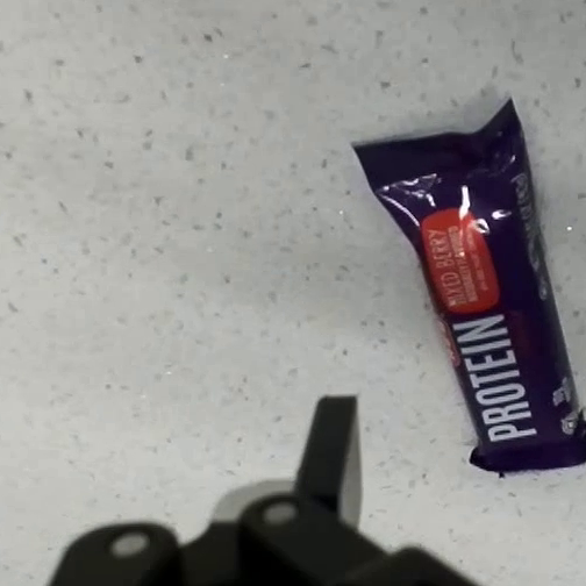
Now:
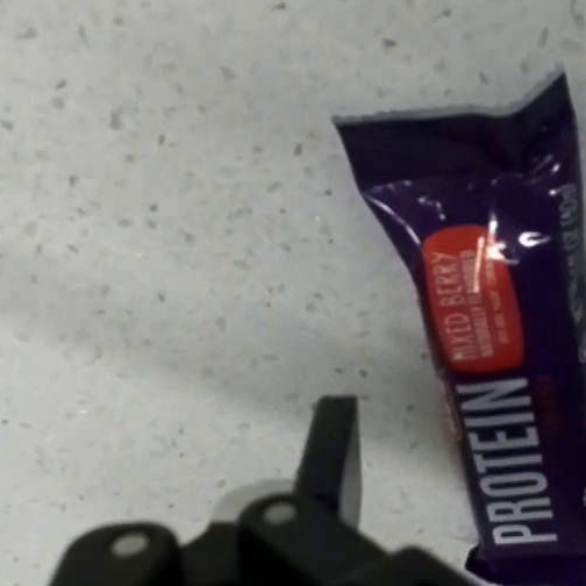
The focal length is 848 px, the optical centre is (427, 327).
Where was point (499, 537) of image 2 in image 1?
[493, 436]
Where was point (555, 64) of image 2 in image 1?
[504, 91]
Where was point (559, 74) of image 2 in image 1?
[508, 99]
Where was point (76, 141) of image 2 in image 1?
[160, 171]
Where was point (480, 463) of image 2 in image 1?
[474, 380]
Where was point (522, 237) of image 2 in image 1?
[492, 214]
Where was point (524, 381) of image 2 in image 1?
[502, 317]
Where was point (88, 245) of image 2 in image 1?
[171, 246]
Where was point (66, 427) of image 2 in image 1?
[156, 386]
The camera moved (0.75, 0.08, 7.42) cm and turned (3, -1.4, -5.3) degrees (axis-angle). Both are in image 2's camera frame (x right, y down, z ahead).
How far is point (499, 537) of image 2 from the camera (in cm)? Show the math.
In image 1: (493, 436)
Lens distortion: small
With the camera's turn undone = (493, 436) rotated by (-3, 1.4, 5.3) degrees = (502, 488)
Shift in y = 488 - 537 = -49 px
Pixels from centre = 488 - 327 = 161 px
Depth = (focal length * move down - pixels from centre * move ahead) / shift = (848 * 0.08 - 161 * 7.42) / (-49) = (67.84 - 1194.62) / (-49) = -1126.78 / (-49) = 23.0 cm
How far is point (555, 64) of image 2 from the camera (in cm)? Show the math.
In image 1: (504, 91)
Lens distortion: small
With the camera's turn undone = (504, 91) rotated by (-3, 1.4, 5.3) degrees = (543, 146)
Shift in y = 146 - 64 = 82 px
Pixels from centre = 146 - 327 = -181 px
Depth = (focal length * move down - pixels from centre * move ahead) / shift = (848 * 0.08 - (-181) * 7.42) / 82 = (67.84 - (-1343.02)) / 82 = 1410.86 / 82 = 17.2 cm
